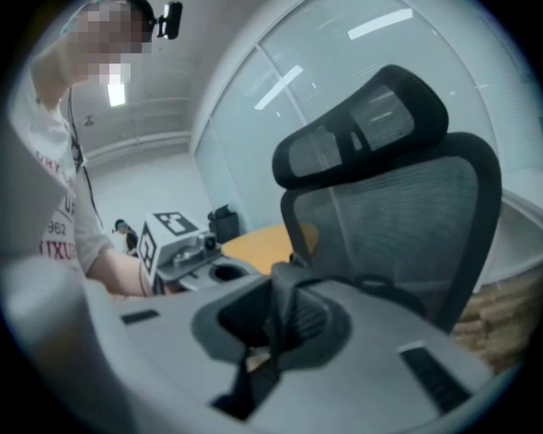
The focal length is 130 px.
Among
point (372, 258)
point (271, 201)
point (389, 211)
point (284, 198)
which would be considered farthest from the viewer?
point (271, 201)

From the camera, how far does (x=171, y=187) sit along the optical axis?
175.1 cm

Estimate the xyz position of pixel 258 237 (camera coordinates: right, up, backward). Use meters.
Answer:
(-0.113, -0.175, -0.940)

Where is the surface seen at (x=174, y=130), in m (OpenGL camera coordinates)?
(-1.808, 1.541, -1.733)

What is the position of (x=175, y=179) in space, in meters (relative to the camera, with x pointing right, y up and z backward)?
(-1.643, 0.588, -1.794)

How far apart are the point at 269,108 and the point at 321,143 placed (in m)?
0.787

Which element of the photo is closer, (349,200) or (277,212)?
(349,200)

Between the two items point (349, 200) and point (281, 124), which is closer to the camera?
point (349, 200)

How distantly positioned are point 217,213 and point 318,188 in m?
1.562

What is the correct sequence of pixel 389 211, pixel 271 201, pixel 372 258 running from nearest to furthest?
1. pixel 389 211
2. pixel 372 258
3. pixel 271 201

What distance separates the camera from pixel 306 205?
353mm

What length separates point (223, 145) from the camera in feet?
4.031

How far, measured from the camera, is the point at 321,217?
0.329 m

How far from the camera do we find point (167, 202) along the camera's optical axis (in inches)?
66.73

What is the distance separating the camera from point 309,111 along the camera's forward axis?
0.608 meters

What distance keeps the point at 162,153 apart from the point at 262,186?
83.49 inches

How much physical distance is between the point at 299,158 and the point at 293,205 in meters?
0.145

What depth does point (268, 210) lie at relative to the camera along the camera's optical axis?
44.55 inches

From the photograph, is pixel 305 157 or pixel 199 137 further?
pixel 199 137

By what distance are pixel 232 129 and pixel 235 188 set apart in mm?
607

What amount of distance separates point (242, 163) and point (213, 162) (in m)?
0.627

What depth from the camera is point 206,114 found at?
1243mm

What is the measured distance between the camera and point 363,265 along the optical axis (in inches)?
10.97
